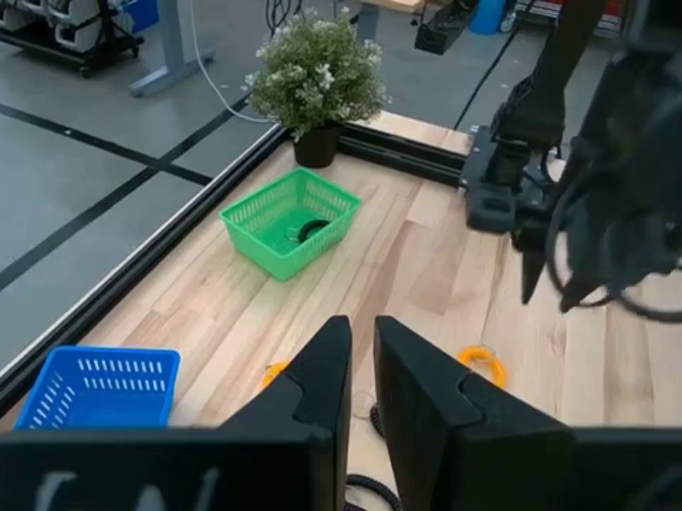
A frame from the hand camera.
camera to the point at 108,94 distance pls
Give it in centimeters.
258.5 cm
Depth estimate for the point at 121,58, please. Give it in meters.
2.924 m
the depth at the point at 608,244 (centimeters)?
30.4 cm
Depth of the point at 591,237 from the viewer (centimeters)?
33.5 cm
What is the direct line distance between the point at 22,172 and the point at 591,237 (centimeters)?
236.2 cm
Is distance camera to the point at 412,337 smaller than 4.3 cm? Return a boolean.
False
